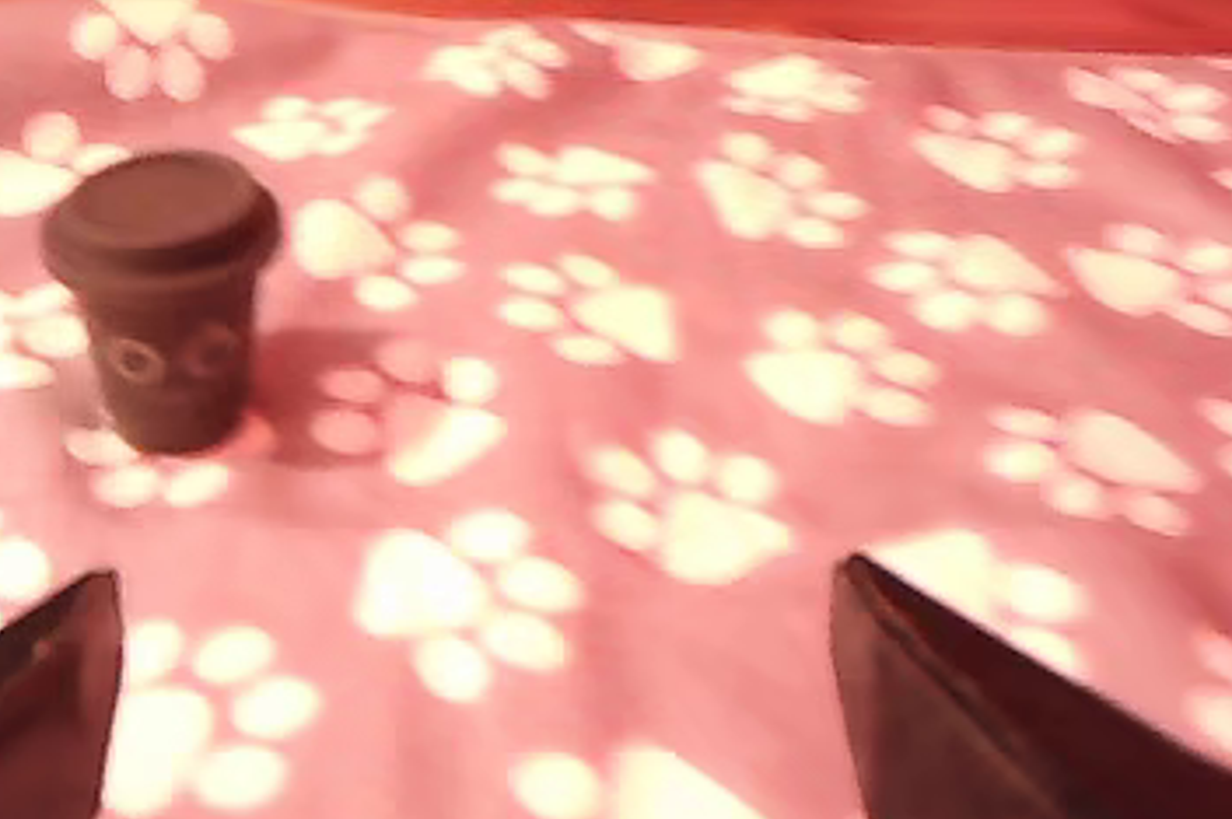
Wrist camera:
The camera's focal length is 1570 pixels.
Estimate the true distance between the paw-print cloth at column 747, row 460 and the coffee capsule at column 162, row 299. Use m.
0.097
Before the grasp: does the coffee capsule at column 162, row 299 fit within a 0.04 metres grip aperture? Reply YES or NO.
YES.
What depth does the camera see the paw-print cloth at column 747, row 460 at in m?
0.252
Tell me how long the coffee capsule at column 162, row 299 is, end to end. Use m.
0.045
